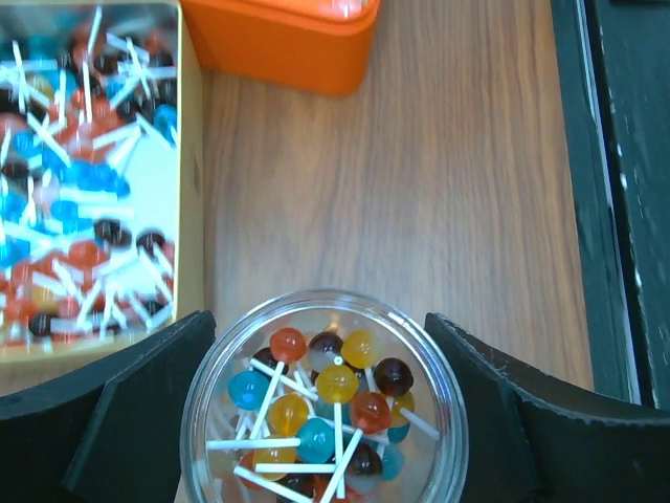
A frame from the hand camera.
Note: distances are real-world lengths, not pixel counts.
[request] From point (x=568, y=294), how far is point (x=625, y=356)?
[reply] 4.6cm
[request] Depth to point (x=111, y=427), please.
[reply] 8.0cm
[request] Which of these two is further from the camera: point (x=328, y=487), point (x=625, y=356)?
[reply] point (x=625, y=356)
[request] Can you tell how far point (x=568, y=294) is from the camera?
[reply] 23.7cm
